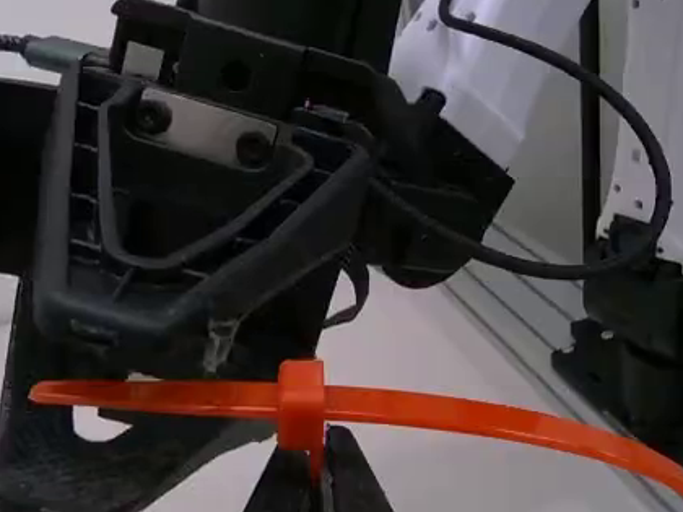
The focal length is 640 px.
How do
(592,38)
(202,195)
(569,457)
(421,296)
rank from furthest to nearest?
(421,296), (592,38), (569,457), (202,195)

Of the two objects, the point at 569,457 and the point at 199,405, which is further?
the point at 569,457

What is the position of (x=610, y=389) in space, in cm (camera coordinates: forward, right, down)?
(51.0, 21.1, 10.5)

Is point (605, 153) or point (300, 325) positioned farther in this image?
point (605, 153)

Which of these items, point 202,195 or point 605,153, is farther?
point 605,153

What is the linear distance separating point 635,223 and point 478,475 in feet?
0.782

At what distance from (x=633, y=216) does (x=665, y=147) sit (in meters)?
0.049

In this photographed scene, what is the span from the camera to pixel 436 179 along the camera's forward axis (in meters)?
0.251

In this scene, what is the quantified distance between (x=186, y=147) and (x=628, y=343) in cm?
40.2

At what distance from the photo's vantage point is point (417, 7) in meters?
0.833

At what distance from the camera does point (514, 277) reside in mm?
700

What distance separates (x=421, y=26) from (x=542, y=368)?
38.8 cm

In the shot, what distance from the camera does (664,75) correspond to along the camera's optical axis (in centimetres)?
35.7

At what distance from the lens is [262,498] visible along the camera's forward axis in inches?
2.83

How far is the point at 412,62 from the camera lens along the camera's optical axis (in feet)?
0.893

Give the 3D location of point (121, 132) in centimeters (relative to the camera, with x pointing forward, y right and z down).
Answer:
(12.4, -4.4, -2.5)

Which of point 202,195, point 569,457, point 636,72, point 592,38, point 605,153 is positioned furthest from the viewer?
point 605,153

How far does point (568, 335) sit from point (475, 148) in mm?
390

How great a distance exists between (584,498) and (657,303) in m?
0.172

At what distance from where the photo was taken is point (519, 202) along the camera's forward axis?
87.0 cm

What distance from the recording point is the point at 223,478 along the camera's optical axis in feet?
1.821

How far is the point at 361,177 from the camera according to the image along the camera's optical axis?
134mm

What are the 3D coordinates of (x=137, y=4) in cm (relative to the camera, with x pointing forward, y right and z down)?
(15.0, -5.0, -6.2)
